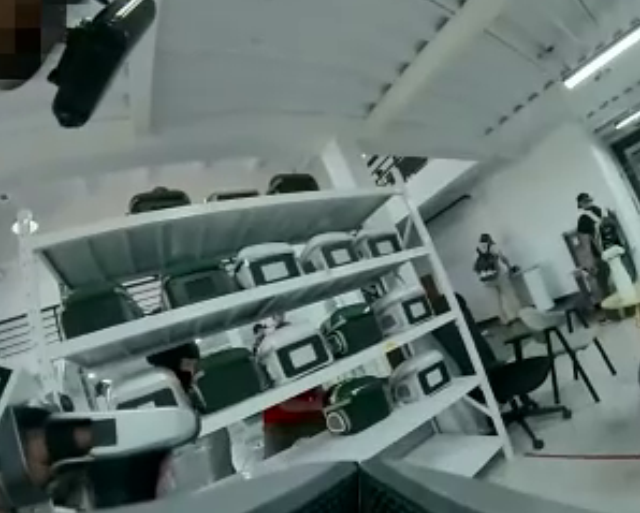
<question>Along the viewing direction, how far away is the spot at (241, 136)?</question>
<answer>Close to 244.8 cm.</answer>
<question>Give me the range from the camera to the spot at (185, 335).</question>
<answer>Close to 160.0 cm.</answer>
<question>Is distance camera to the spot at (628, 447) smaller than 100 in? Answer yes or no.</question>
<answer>Yes</answer>
